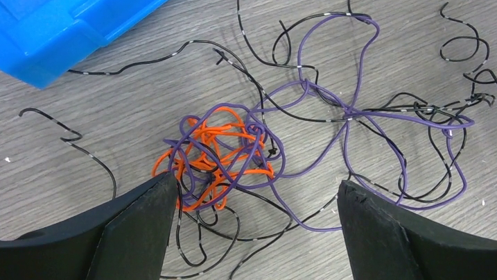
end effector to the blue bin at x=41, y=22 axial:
48 millimeters
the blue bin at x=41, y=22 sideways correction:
left 97 millimeters
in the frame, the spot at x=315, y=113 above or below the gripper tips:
above
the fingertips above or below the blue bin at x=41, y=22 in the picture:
below
